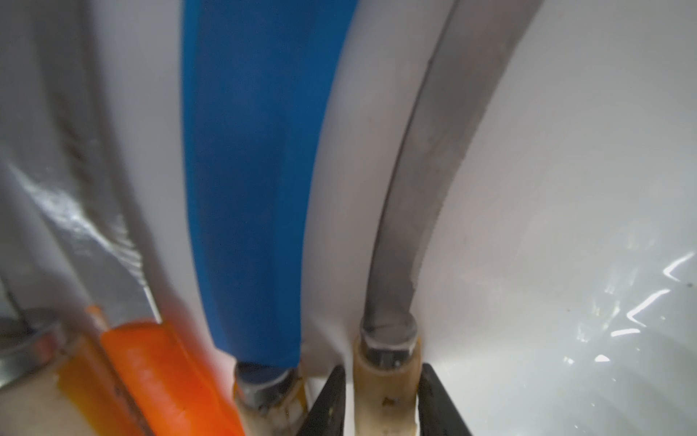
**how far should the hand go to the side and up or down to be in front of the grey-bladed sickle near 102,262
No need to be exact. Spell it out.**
six centimetres left, then five centimetres up

